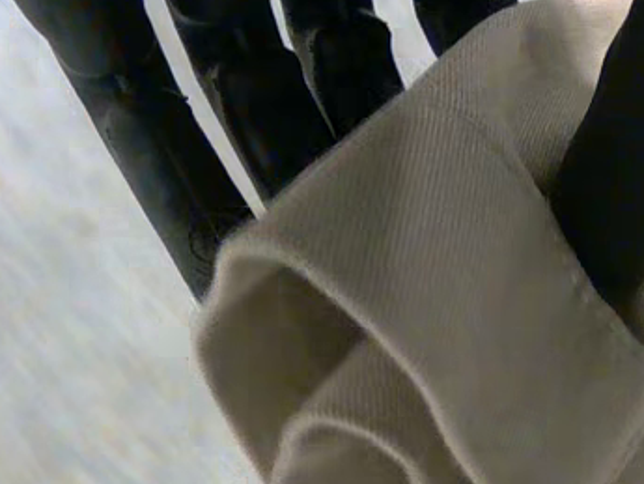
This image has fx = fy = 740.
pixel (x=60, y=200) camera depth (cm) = 66
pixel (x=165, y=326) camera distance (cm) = 68
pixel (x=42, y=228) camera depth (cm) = 66
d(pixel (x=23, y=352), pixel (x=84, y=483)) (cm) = 12
